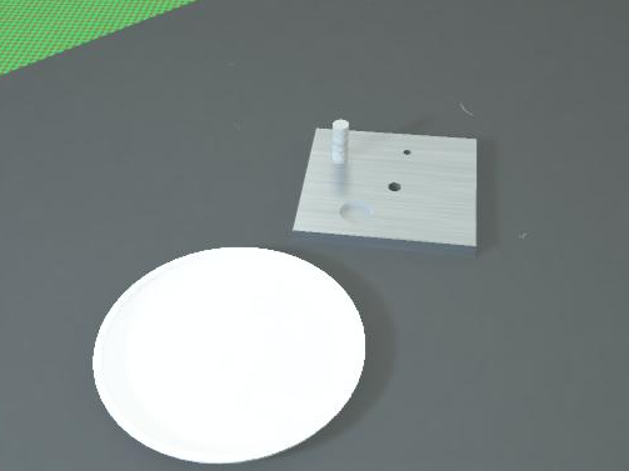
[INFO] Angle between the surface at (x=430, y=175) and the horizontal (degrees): 0
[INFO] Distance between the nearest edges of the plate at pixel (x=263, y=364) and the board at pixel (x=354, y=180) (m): 0.02
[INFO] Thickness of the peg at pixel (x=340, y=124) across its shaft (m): 0.01
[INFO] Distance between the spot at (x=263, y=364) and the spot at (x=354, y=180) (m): 0.14
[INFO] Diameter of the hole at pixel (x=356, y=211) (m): 0.02
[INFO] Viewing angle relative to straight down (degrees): 46
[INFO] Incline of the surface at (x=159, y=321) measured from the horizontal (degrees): 0
